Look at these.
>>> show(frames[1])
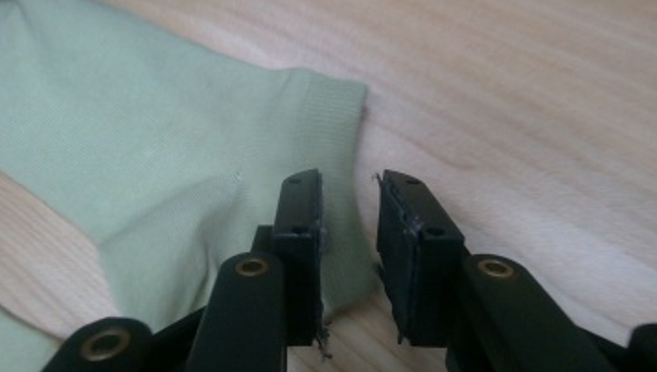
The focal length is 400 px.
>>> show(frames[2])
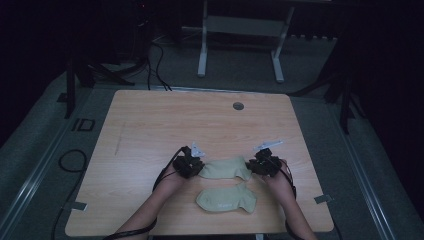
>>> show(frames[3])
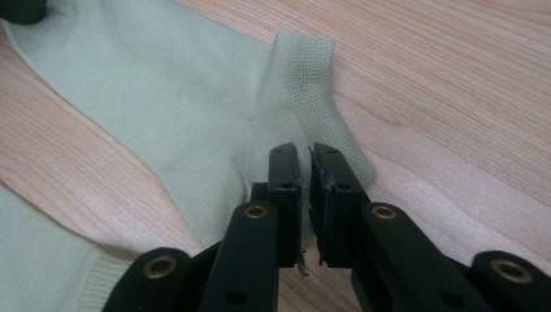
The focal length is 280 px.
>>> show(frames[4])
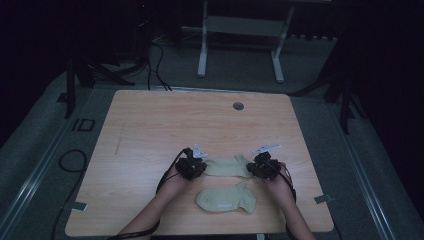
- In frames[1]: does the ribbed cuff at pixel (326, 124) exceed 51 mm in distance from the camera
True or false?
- True
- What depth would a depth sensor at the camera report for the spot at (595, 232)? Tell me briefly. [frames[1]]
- 118 mm.
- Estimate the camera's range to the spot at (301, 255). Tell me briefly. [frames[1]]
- Maybe 75 mm.
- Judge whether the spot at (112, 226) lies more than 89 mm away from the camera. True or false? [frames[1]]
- True
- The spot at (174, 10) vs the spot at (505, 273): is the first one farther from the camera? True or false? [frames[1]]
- True
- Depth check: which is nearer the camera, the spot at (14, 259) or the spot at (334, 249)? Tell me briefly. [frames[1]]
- It looks like the spot at (334, 249) is nearer.
